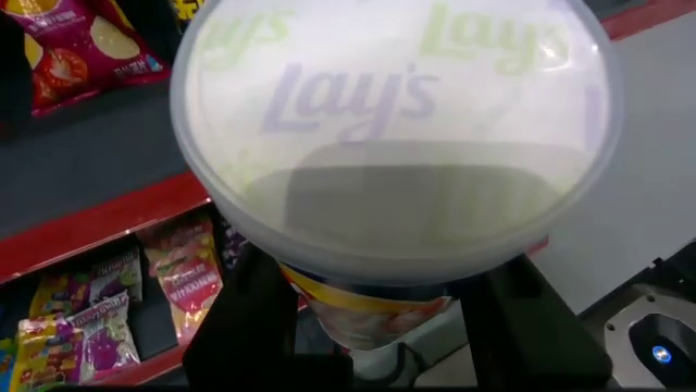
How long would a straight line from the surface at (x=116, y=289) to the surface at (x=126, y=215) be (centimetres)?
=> 47
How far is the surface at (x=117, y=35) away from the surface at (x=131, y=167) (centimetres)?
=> 18
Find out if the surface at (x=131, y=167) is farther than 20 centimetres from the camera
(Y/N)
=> Y
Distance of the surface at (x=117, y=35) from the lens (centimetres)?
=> 42
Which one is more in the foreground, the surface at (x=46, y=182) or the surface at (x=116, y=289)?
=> surface at (x=46, y=182)
